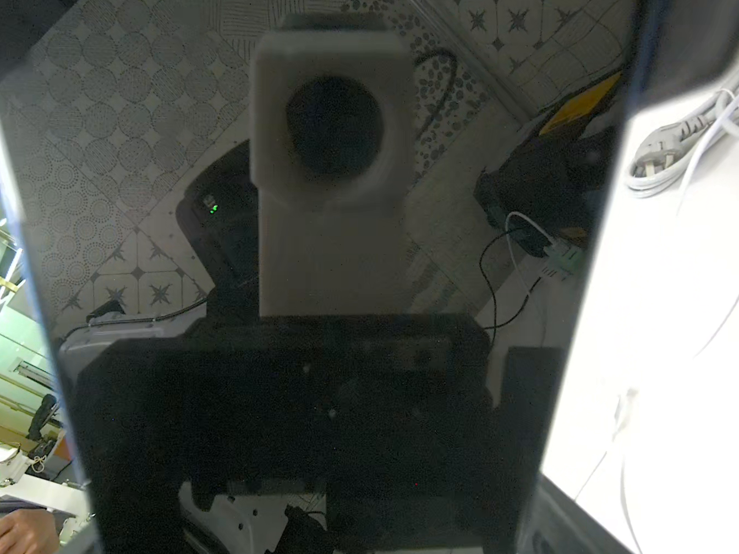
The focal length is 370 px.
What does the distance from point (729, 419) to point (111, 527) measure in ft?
1.150

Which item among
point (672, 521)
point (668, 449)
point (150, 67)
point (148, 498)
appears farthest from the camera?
point (668, 449)

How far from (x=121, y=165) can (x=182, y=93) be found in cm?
3.7

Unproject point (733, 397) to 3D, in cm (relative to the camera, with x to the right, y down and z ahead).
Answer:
(24.2, 7.5, 27.2)

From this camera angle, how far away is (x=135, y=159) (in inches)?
5.36

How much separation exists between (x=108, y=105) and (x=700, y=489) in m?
0.382

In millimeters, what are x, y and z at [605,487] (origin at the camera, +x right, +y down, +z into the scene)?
(171, 144, 290)

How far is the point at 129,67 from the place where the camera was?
0.129 meters

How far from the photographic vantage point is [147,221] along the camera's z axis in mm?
141

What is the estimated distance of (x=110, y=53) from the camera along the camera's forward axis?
0.126m

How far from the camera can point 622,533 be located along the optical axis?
268 mm

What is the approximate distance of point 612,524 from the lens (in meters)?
0.275

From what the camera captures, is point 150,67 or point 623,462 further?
point 623,462

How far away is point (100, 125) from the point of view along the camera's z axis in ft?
0.441

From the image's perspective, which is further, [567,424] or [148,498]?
[567,424]

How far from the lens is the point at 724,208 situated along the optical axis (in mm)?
344

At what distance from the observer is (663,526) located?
0.843ft

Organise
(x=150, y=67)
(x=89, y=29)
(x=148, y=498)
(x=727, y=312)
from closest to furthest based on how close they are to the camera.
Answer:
1. (x=148, y=498)
2. (x=89, y=29)
3. (x=150, y=67)
4. (x=727, y=312)

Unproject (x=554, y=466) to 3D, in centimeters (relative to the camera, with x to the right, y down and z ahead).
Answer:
(15.0, 14.5, 32.0)

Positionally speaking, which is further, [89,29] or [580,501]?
[580,501]

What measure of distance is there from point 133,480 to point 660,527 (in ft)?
1.054

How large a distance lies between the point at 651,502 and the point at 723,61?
0.311 m
